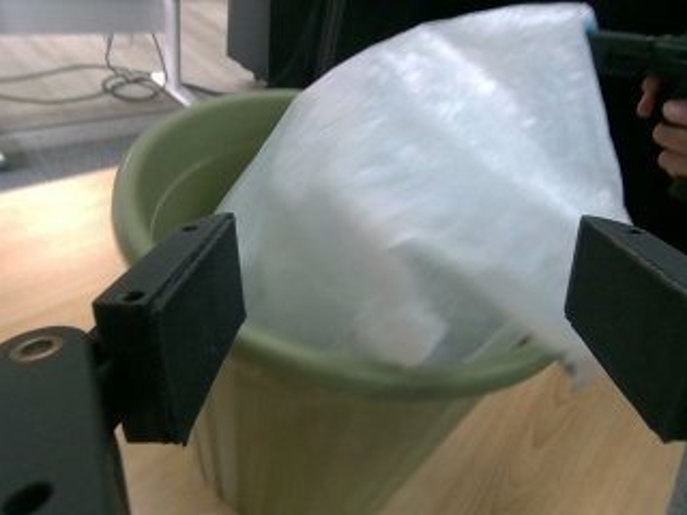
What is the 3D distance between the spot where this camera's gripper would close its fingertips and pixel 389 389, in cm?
6.1

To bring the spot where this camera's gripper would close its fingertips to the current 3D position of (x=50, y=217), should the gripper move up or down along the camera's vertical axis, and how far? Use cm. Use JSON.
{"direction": "up", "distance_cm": 3.2}

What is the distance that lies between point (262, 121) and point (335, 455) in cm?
19.5

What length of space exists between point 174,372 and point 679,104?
330mm

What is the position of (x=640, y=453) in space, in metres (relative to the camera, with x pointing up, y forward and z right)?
(-0.165, 0.370, 0.250)

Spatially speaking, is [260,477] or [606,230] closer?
[606,230]

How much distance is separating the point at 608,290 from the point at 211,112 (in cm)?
22.8

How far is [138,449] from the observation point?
307 mm

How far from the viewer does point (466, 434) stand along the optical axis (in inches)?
14.05

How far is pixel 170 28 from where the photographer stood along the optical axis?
1893 millimetres

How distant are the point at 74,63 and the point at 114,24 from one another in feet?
1.479

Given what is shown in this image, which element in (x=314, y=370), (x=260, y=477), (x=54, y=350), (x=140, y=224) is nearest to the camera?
(x=54, y=350)

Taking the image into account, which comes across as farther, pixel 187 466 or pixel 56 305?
pixel 56 305

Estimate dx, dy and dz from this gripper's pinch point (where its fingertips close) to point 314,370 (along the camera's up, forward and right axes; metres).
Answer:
(-0.039, 0.038, -0.022)

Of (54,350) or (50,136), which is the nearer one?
(54,350)

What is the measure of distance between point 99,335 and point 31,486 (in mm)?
28

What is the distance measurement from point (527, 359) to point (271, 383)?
90mm

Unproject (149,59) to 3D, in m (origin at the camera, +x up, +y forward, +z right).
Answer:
(0.931, 2.247, -0.903)

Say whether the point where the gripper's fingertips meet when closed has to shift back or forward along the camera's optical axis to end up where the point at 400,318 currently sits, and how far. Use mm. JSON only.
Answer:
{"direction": "forward", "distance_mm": 37}

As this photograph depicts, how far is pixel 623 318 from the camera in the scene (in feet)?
0.284

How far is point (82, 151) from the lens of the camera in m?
1.625

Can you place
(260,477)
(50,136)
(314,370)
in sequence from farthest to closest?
(50,136) > (260,477) > (314,370)

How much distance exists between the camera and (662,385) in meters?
0.076

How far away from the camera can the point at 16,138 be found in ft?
5.253

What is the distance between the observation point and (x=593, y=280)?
96mm

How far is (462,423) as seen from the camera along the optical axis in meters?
0.363

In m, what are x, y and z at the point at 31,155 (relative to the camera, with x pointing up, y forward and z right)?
(0.324, 1.553, -0.987)
